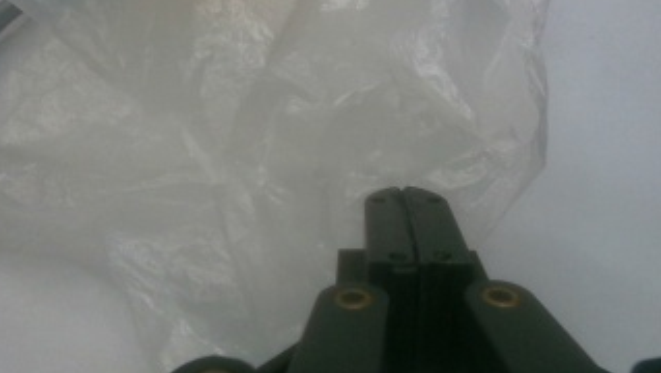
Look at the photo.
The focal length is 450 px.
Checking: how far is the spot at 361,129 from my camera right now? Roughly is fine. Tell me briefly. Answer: Around 16 centimetres.
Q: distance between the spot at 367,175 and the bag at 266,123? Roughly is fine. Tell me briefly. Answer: Around 4 centimetres, point to point.
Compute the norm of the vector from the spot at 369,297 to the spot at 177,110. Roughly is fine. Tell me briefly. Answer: About 12 centimetres apart.
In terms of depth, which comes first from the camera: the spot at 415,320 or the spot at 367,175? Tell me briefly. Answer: the spot at 415,320
